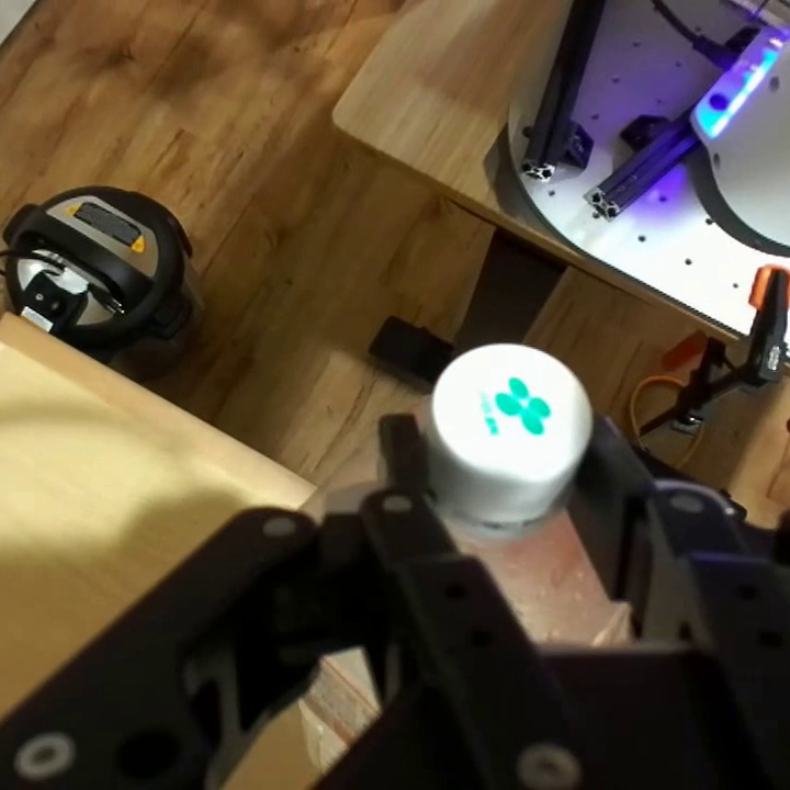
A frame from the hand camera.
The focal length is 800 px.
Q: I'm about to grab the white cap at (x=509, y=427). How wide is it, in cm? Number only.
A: 3.0
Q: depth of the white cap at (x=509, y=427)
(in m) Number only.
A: 0.150
